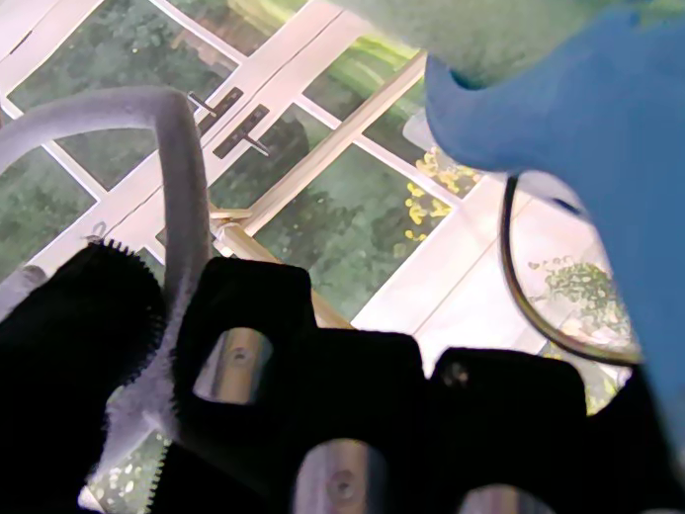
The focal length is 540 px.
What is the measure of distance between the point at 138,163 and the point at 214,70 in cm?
13.3

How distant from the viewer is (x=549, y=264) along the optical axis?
48.0cm

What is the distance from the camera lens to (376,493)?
6.3 centimetres

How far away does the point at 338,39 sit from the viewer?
0.596 meters

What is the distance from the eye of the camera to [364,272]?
1.587 feet

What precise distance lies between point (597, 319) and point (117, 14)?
0.622 m

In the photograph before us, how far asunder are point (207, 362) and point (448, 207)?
1.467 ft

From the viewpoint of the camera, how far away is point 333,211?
1.671 ft

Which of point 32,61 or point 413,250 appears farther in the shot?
point 32,61

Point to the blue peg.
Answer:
(663, 235)

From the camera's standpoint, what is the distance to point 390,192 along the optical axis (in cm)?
51.4

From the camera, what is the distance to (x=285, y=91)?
575 mm

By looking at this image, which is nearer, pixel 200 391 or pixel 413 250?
pixel 200 391

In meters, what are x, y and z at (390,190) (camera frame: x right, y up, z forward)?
(0.045, 0.063, 0.515)

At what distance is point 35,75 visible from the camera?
626 mm

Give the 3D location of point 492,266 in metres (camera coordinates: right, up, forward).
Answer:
(0.131, -0.008, 0.482)

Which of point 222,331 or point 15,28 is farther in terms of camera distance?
point 15,28

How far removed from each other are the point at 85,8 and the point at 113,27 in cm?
5.5
